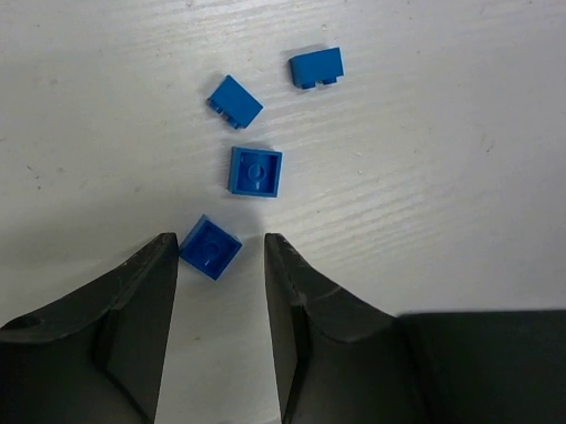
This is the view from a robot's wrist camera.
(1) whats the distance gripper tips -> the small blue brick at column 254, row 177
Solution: 0.024 m
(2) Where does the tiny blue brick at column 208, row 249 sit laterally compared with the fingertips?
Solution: left by 0.006 m
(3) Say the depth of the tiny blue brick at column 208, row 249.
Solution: 0.150 m
